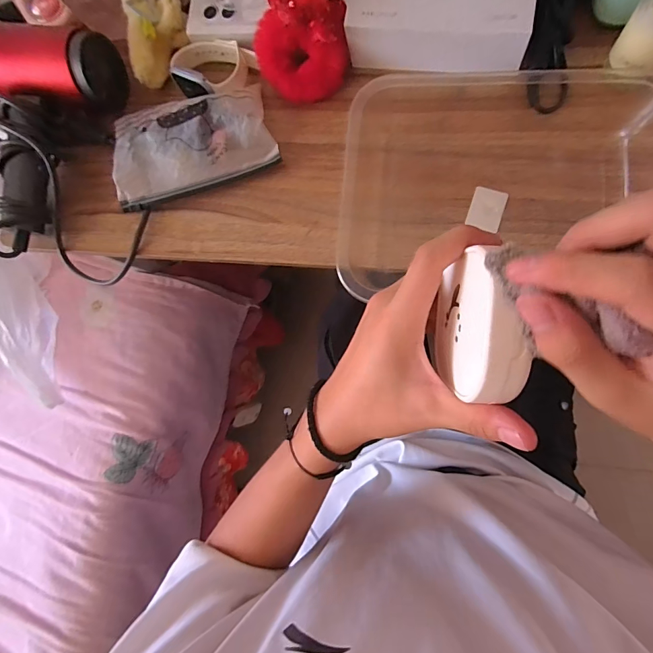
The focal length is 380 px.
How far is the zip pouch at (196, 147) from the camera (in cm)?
38.4
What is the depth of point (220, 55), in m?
0.366
